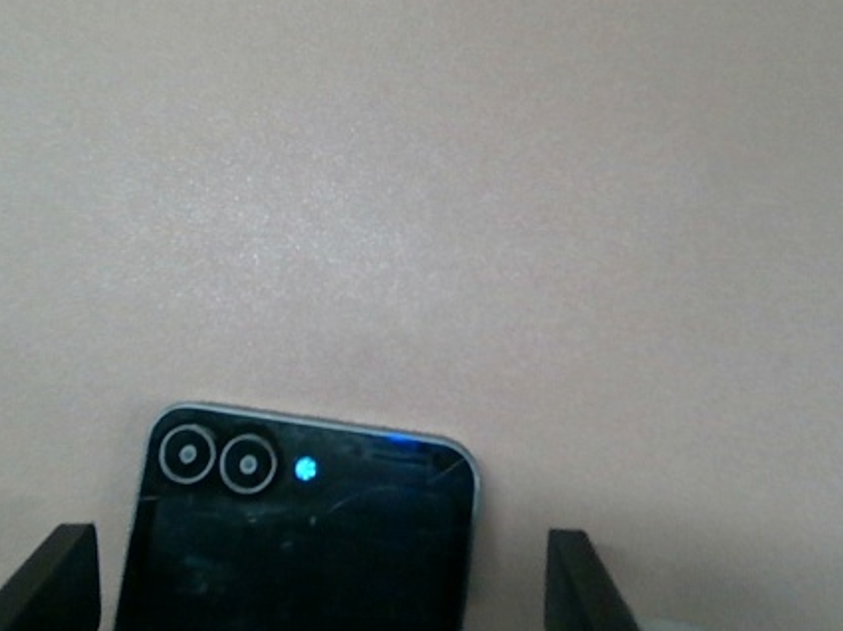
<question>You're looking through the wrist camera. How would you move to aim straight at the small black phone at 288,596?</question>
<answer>Left 0.9 centimeters, down 1.0 centimeters.</answer>
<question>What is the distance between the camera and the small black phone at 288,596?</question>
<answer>Approx. 16.4 centimeters.</answer>
